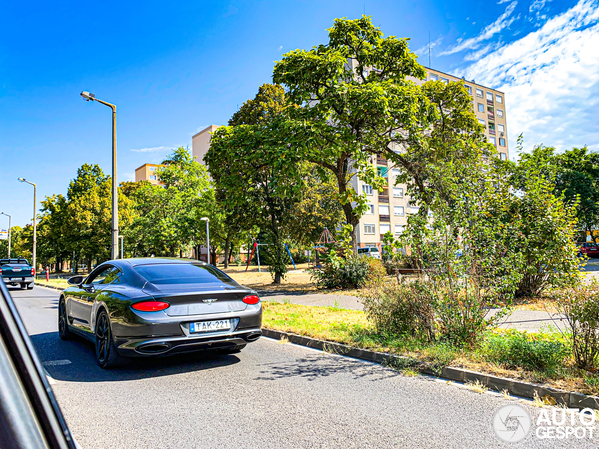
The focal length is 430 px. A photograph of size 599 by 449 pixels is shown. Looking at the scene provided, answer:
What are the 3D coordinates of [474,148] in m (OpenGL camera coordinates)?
(5.88, 2.56, -14.29)

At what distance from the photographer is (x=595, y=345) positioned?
4734mm

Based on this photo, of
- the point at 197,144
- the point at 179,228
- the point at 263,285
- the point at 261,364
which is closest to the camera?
the point at 261,364

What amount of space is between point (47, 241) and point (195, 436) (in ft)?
174

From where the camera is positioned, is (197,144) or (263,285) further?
(197,144)

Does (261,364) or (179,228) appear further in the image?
(179,228)

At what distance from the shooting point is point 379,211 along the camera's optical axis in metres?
57.6

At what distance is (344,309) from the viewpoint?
10828 mm

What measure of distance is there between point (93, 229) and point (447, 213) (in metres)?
37.3

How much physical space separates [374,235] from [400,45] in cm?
4233

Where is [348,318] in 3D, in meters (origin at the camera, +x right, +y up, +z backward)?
(1.07, -2.06, -9.28)

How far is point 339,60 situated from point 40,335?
38.1ft

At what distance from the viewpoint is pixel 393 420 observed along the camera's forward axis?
3.98 metres

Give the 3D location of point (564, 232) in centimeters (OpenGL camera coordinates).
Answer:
(625, -20, -1007)

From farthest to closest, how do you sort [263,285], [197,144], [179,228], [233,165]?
[197,144] > [179,228] > [263,285] > [233,165]

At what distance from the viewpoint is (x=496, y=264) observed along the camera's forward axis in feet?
20.8

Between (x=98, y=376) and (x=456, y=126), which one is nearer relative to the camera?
(x=98, y=376)

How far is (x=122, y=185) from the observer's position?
6100 centimetres

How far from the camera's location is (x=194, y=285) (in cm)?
603

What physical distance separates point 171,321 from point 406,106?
11775mm

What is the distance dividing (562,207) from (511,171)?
1.45 m

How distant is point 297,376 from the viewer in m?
5.54

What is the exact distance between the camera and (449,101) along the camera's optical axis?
1800 cm
